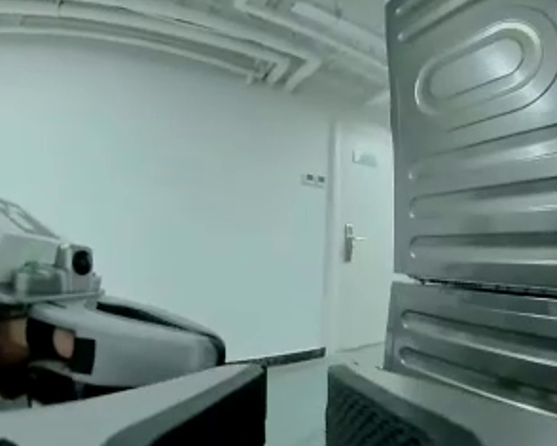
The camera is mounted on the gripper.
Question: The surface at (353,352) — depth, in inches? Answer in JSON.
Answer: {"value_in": 95.5}

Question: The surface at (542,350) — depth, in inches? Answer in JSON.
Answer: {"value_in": 13.8}

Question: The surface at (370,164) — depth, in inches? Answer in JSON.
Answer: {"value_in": 103.4}

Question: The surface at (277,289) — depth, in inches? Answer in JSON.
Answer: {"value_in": 85.9}

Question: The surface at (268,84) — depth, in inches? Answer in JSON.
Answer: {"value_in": 86.9}

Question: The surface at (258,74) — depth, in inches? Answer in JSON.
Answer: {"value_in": 82.3}

